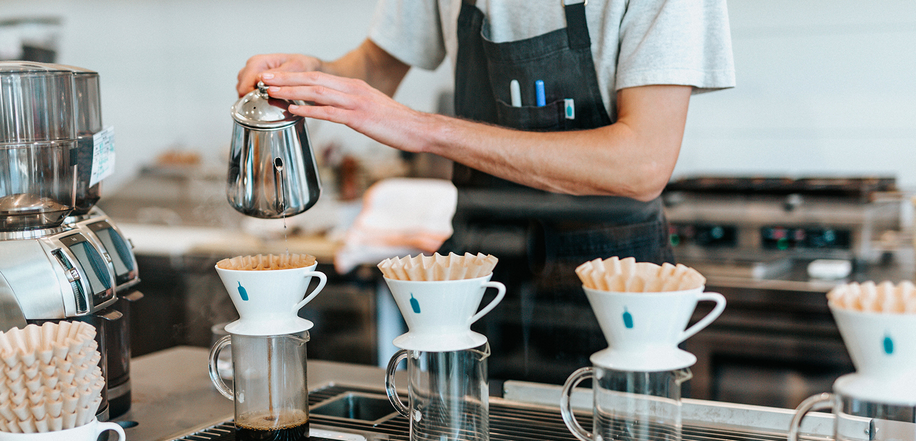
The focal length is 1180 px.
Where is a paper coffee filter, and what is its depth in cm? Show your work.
Pixel: (638, 276)
Endpoints: (575, 272), (705, 279)
Span in pixels = √((705 − 575)² + (279 − 272)²) = 130 px
True span ≈ 11.5 cm
Depth = focal length × true span ÷ span in pixels = 1180 × 11.5 ÷ 130 = 104.4 cm
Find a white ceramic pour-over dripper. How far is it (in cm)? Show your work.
Pixel: (648, 326)
Endpoints: (605, 334), (724, 308)
Span in pixels = √((724 − 605)² + (334 − 308)²) = 122 px
True span ≈ 10.5 cm
Depth = focal length × true span ÷ span in pixels = 1180 × 10.5 ÷ 122 = 101.6 cm
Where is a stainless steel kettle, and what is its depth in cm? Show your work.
Pixel: (270, 159)
Endpoints: (257, 83), (280, 217)
Span in pixels = √((280 − 257)² + (217 − 83)²) = 136 px
True span ≈ 14.9 cm
Depth = focal length × true span ÷ span in pixels = 1180 × 14.9 ÷ 136 = 129.3 cm
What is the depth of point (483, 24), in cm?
158.6
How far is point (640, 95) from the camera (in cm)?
139.4
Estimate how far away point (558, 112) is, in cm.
156.0
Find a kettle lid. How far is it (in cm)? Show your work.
Pixel: (263, 110)
Endpoints: (233, 105), (301, 117)
Span in pixels = √((301 − 233)² + (117 − 105)²) = 69 px
True span ≈ 7.6 cm
Depth = focal length × true span ÷ span in pixels = 1180 × 7.6 ÷ 69 = 130.0 cm
